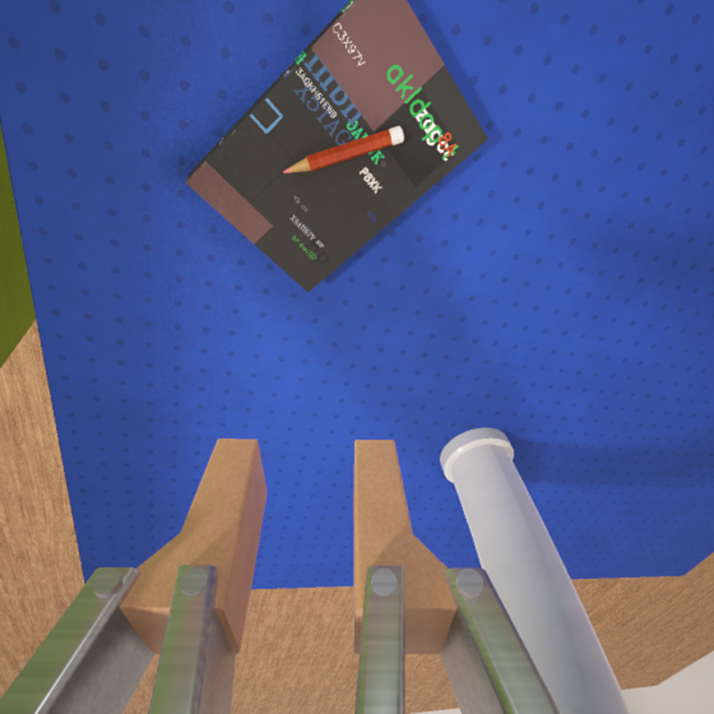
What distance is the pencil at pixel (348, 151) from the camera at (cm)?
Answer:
31.0 cm
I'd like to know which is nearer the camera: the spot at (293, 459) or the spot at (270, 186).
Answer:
the spot at (270, 186)
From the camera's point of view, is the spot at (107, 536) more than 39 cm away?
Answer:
yes
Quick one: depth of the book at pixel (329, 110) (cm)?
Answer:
30.2 cm
